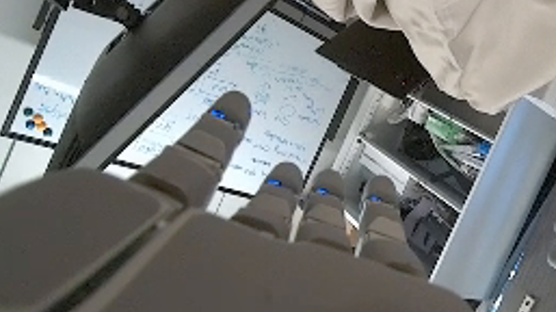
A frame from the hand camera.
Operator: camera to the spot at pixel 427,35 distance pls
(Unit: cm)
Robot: Along the camera's viewing axis, the spot at pixel 427,35 is 33.8 centimeters out.
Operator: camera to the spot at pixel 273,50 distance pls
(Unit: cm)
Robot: Along the camera's viewing axis, the spot at pixel 273,50 is 217.5 centimeters out.
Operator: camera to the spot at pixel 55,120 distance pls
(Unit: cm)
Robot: Along the camera's viewing axis, the spot at pixel 55,120 is 204.7 centimeters out.
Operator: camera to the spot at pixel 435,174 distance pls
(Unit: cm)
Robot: Along the camera's viewing axis, the spot at pixel 435,174 is 216.1 centimeters out.
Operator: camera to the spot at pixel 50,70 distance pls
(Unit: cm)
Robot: Along the camera's viewing axis, the spot at pixel 50,70 is 198.5 centimeters out.
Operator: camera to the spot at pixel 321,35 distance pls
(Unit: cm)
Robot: Along the camera's viewing axis, the spot at pixel 321,35 is 222.4 centimeters out.
